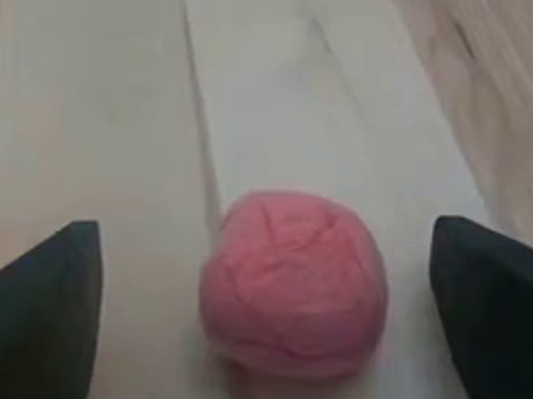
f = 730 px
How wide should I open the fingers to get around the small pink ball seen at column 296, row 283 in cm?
2.4
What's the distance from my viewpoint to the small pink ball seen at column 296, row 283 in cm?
9.3
